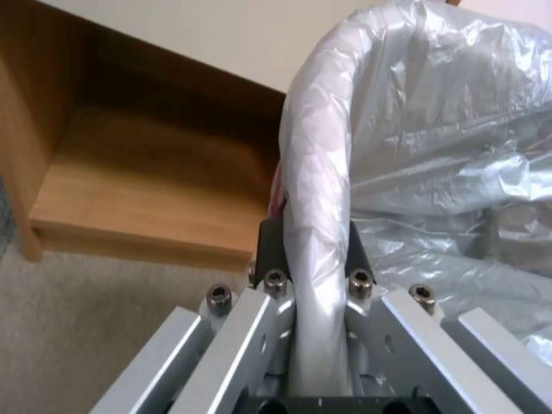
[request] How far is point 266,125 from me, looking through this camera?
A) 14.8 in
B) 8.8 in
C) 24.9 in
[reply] C) 24.9 in
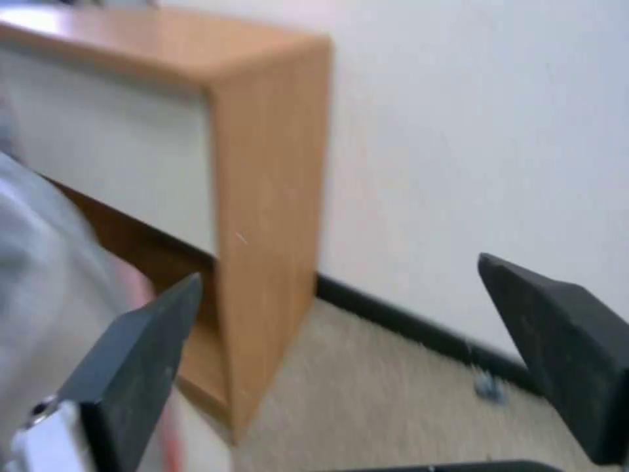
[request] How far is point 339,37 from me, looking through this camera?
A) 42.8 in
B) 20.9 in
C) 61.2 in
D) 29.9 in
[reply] B) 20.9 in
